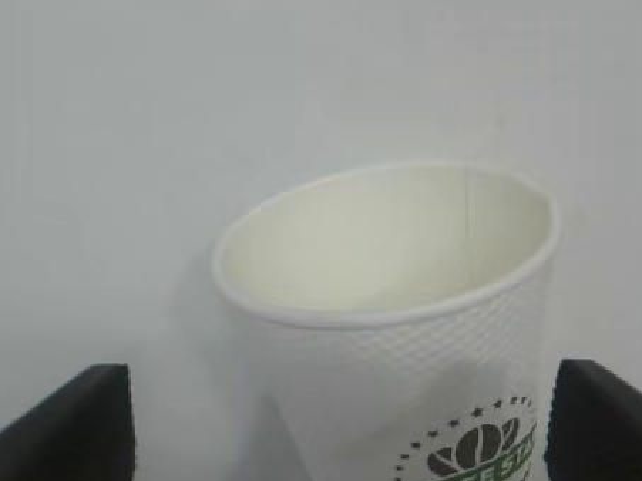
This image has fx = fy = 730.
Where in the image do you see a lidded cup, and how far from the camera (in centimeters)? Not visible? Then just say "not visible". not visible
